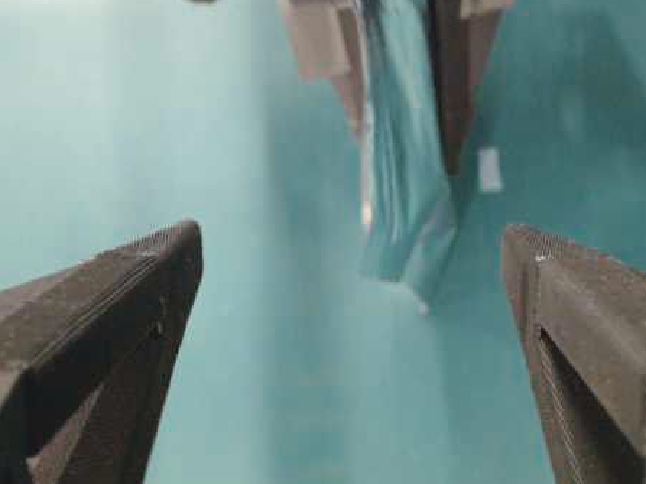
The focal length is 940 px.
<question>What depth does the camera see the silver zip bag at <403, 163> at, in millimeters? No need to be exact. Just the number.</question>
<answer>231</answer>
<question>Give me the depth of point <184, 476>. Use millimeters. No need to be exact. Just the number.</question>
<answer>380</answer>
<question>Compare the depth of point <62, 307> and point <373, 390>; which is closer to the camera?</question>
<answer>point <62, 307></answer>
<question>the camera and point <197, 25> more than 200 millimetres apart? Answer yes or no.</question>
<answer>Yes.</answer>
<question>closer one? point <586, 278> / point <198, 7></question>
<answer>point <586, 278></answer>
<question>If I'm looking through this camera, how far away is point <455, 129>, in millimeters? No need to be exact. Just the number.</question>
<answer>327</answer>
